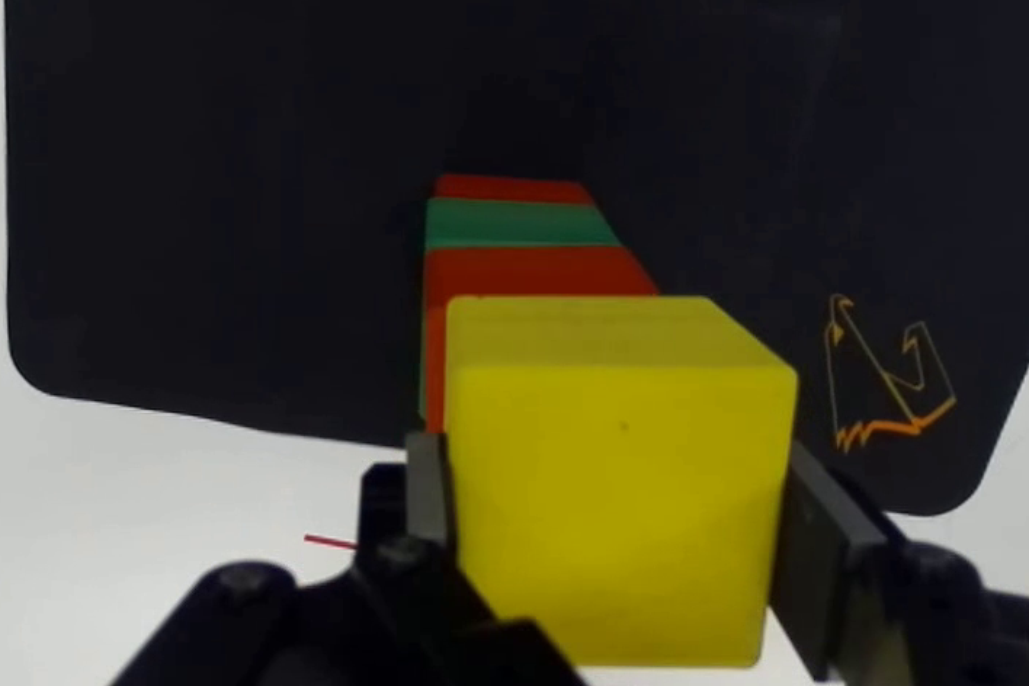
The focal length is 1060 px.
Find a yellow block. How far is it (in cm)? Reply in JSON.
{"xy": [616, 394], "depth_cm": 15.5}
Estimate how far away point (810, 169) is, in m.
0.35
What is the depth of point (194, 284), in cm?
37.3
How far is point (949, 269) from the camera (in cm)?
36.7
